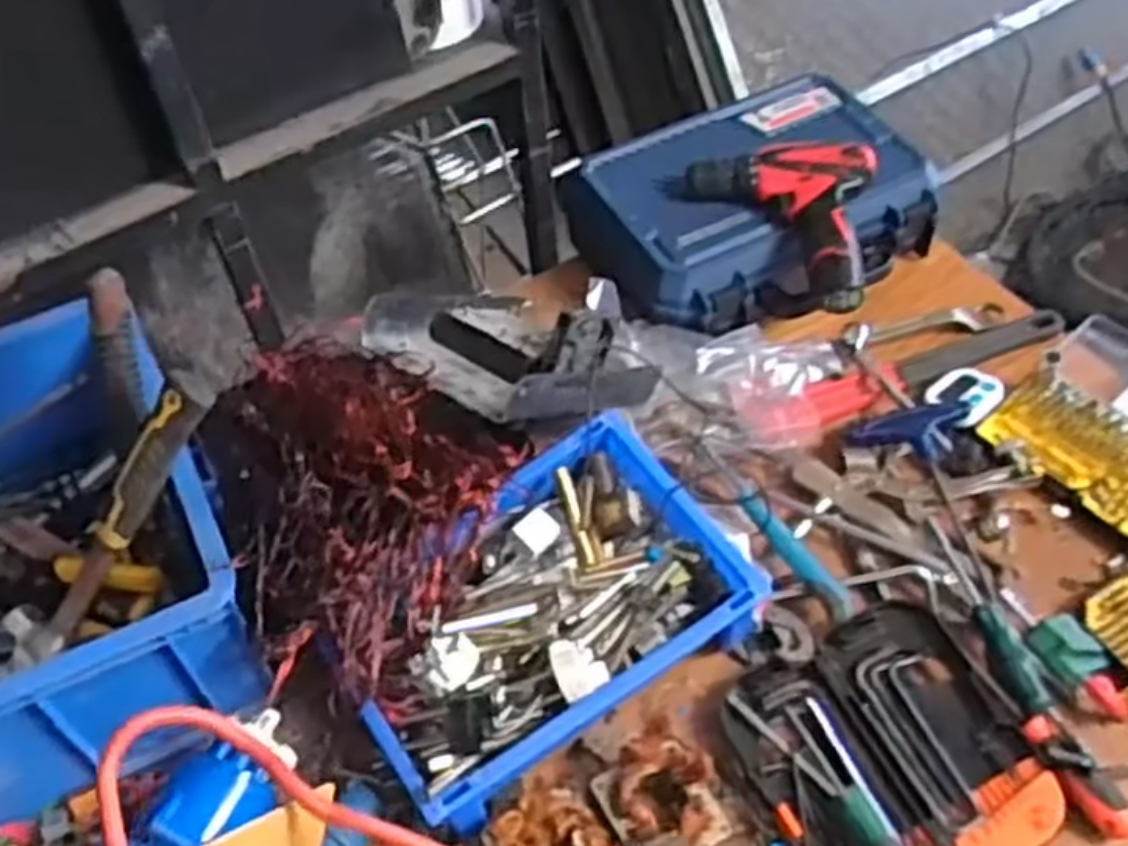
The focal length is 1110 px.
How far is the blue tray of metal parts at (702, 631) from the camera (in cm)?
89.8
